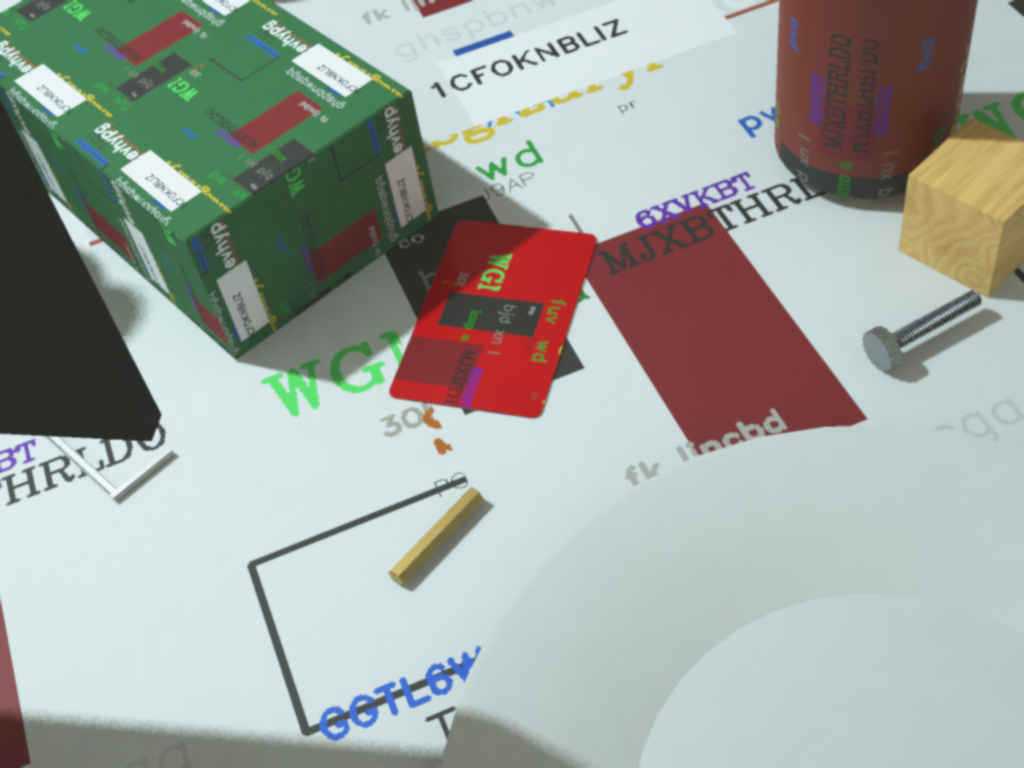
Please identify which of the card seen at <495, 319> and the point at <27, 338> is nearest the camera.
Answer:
The point at <27, 338>.
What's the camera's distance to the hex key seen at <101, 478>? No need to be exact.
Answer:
~462 mm.
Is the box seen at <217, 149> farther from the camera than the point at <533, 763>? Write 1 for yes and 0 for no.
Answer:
1
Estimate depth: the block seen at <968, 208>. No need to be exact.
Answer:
~449 mm.
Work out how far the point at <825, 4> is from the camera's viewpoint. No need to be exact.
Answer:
~442 mm.
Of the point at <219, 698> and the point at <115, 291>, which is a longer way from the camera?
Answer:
The point at <115, 291>.
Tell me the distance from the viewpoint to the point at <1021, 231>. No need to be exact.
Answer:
~459 mm.
